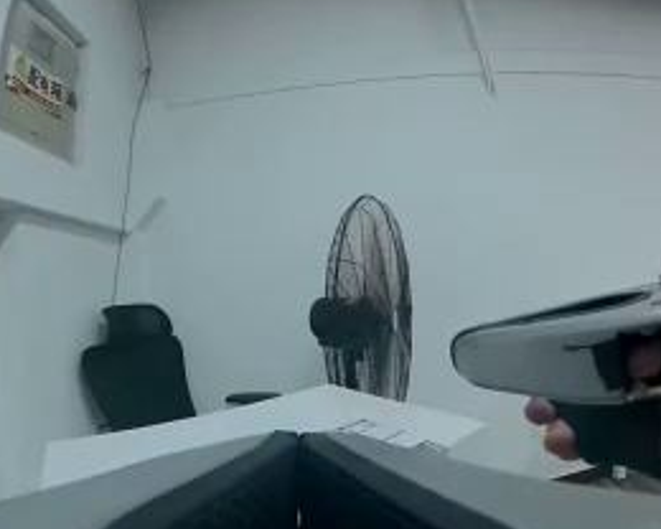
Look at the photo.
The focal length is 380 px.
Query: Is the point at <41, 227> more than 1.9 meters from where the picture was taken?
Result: no
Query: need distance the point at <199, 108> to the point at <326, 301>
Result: 1.20 meters
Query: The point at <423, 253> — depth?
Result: 1.74 meters
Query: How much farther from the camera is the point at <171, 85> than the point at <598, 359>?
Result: 1.60 meters
